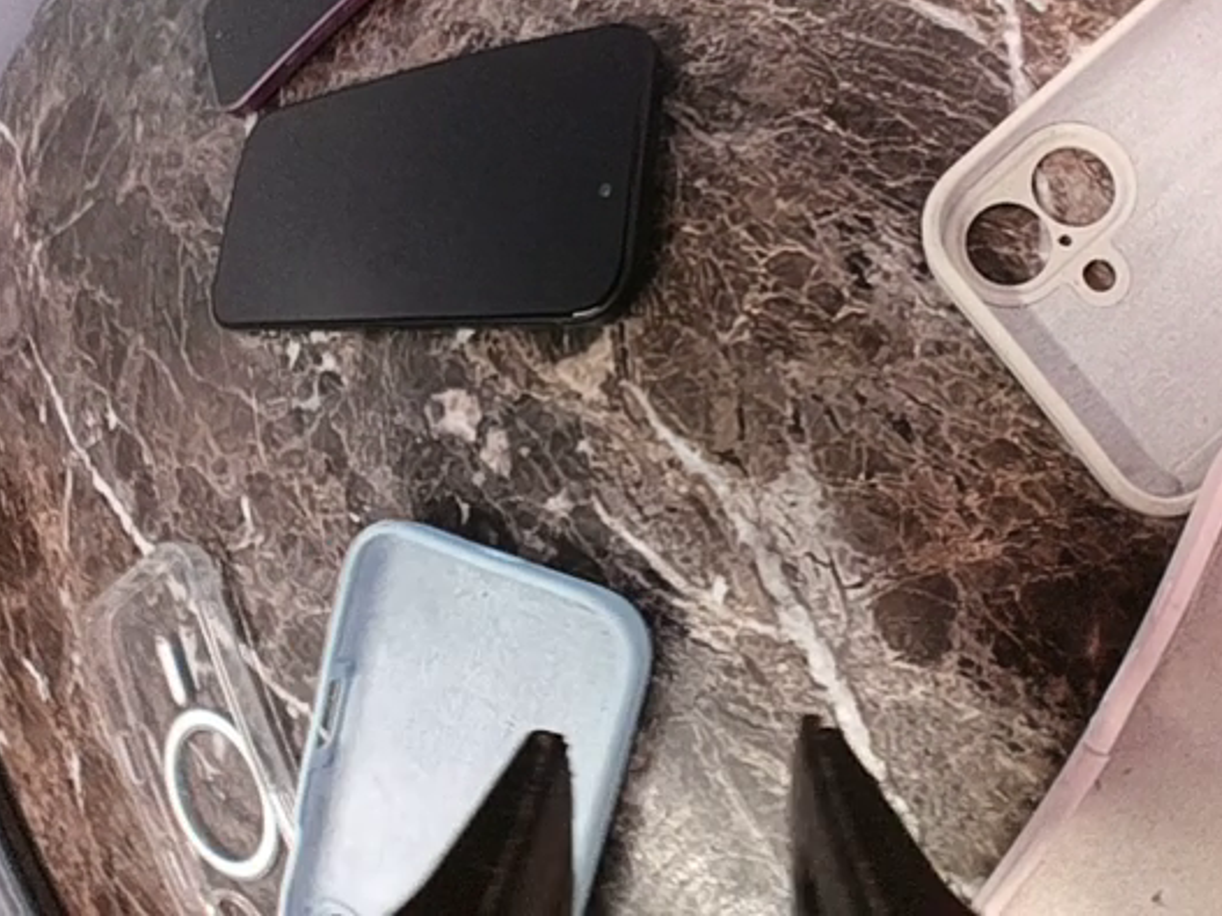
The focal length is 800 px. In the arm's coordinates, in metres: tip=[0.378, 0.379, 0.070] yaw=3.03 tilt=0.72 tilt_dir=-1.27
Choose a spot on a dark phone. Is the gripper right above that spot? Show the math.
Dark phone: at (462, 191)
Going straight down, the gripper lands at: (779, 686)
Gap right in the image ≈ -0.071 m
Gap up in the image ≈ 0.109 m
Image right, in the arm's axes = (cos(yaw), sin(yaw)) = (cos(3.03), sin(3.03)) = (-0.994, 0.111)
Image up, in the arm's axes = (-sin(yaw), cos(yaw)) = (-0.111, -0.994)
Move = gap right · image right + gap up · image up = -0.071 · (-0.994, 0.111) + 0.109 · (-0.111, -0.994) = (0.058, -0.116) m
New position = tip + move = (0.378, 0.379) + (0.058, -0.116) = (0.436, 0.263) m
Length of the move = √(0.058² + (-0.116)²) = 0.130 m
Lined up (within 0.02 m)? 0.130 ≥ 0.02, so no
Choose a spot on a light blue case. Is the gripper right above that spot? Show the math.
Light blue case: at (462, 648)
Going straight down, the gripper lands at: (779, 686)
Gap right in the image ≈ -0.069 m
Gap up in the image ≈ 0.004 m
Image right, in the arm's axes = (cos(yaw), sin(yaw)) = (cos(3.03), sin(3.03)) = (-0.994, 0.111)
Image up, in the arm's axes = (-sin(yaw), cos(yaw)) = (-0.111, -0.994)
Move = gap right · image right + gap up · image up = -0.069 · (-0.994, 0.111) + 0.004 · (-0.111, -0.994) = (0.068, -0.012) m
New position = tip + move = (0.378, 0.379) + (0.068, -0.012) = (0.446, 0.367) m
Length of the move = √(0.068² + (-0.012)²) = 0.069 m
Lined up (within 0.02 m)? 0.069 ≥ 0.02, so no
